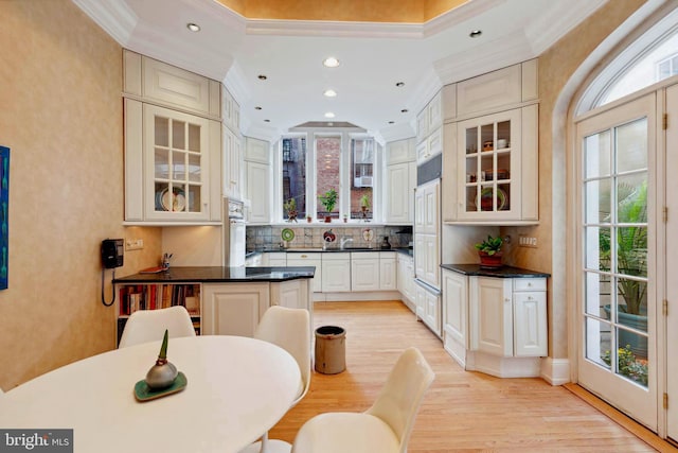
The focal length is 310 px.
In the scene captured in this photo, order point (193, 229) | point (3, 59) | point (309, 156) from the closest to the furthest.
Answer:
point (3, 59) → point (193, 229) → point (309, 156)

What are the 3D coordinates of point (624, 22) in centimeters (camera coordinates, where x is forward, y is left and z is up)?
(200, -185, 132)

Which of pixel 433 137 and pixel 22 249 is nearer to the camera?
pixel 22 249

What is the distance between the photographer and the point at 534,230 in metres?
2.83

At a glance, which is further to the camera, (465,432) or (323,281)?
(323,281)

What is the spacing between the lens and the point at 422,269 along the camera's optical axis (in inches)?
154

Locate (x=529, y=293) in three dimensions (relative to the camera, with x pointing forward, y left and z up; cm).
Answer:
(265, -163, -57)

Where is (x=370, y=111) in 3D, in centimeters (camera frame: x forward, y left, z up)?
(439, -45, 163)

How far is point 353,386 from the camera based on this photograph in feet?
8.54

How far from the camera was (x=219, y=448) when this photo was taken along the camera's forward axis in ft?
2.94

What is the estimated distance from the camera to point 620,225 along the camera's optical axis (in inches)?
86.9

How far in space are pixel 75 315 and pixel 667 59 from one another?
4259 millimetres

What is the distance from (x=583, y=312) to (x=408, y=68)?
9.04 ft

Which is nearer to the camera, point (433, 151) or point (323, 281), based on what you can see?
point (433, 151)

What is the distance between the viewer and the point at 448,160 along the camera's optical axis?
3209 mm

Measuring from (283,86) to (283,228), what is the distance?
284 cm

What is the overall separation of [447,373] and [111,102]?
3.69 m

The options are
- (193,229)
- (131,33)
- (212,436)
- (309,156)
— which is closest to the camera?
(212,436)

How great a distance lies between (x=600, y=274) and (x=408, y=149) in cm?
328

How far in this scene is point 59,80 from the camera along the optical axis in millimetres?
2008

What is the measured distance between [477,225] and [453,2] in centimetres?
205

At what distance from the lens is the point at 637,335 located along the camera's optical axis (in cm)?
211

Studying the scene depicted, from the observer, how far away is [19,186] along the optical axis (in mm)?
1752
